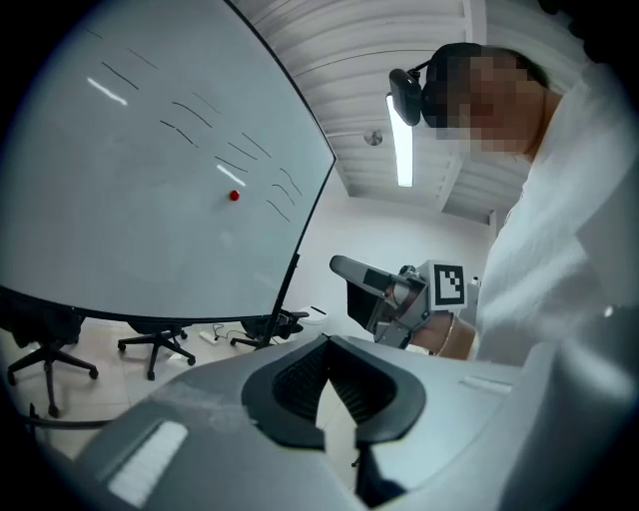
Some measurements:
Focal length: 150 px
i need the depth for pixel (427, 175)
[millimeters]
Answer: 1774 millimeters
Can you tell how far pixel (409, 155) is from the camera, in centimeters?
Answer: 124.4 centimeters
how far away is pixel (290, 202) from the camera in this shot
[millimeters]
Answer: 575 millimeters
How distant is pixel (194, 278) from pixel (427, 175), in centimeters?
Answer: 269.4 centimeters
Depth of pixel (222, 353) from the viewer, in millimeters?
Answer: 1173 millimeters
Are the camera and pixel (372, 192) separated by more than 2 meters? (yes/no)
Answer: Yes
